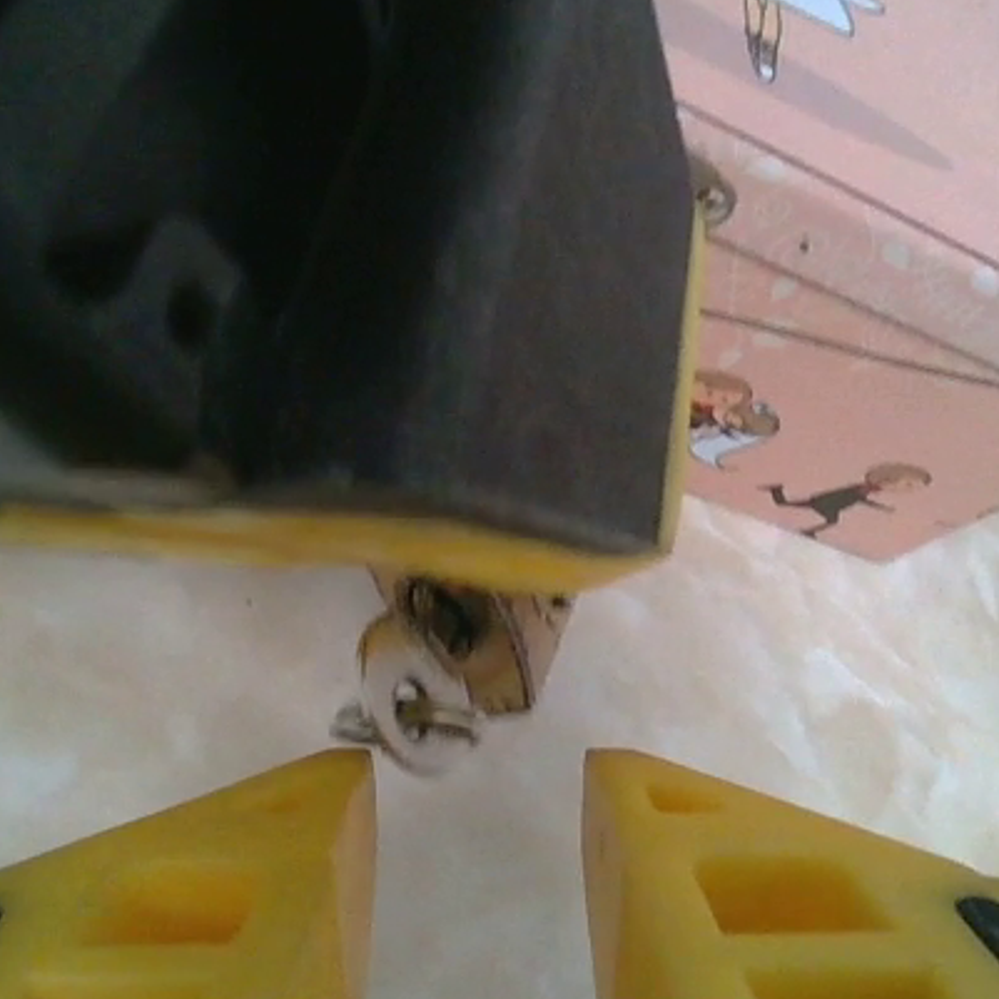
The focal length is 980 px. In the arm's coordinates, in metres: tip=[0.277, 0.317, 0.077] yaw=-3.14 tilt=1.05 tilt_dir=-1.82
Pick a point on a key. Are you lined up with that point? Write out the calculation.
Key: pixel (407, 721)
Where the gripper would land, going straight down: (297, 880)
Gap right in the image ≈ -0.008 m, after correcting for the viewing angle (in raw pixels, the point is right of the landing spot)
Gap up in the image ≈ 0.006 m
Image right, in the arm's axes = (cos(yaw), sin(yaw)) = (cos(-3.14), sin(-3.14)) = (-1.000, -0.002)
Image up, in the arm's axes = (-sin(yaw), cos(yaw)) = (0.002, -1.000)
Move = gap right × image right + gap up × image up = -0.008 × (-1.000, -0.002) + 0.006 × (0.002, -1.000) = (0.008, -0.006) m
New position = tip + move = (0.277, 0.317) + (0.008, -0.006) = (0.285, 0.311) m
Length of the move = √(0.008² + (-0.006)²) = 0.010 m
Lined up (within 0.02 m)? 0.010 < 0.02, so yes
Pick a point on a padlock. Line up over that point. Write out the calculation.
Padlock: pixel (482, 639)
Where the gripper would land, going straight down: (297, 880)
Gap right in the image ≈ -0.001 m
Gap up in the image ≈ 0.015 m
Image right, in the arm's axes = (cos(yaw), sin(yaw)) = (cos(-3.14), sin(-3.14)) = (-1.000, -0.002)
Image up, in the arm's axes = (-sin(yaw), cos(yaw)) = (0.002, -1.000)
Move = gap right × image right + gap up × image up = -0.001 × (-1.000, -0.002) + 0.015 × (0.002, -1.000) = (0.001, -0.015) m
New position = tip + move = (0.277, 0.317) + (0.001, -0.015) = (0.278, 0.302) m
Length of the move = √(0.001² + (-0.015)²) = 0.015 m
Lined up before the move (within 0.02 m)? 0.015 < 0.02, so yes
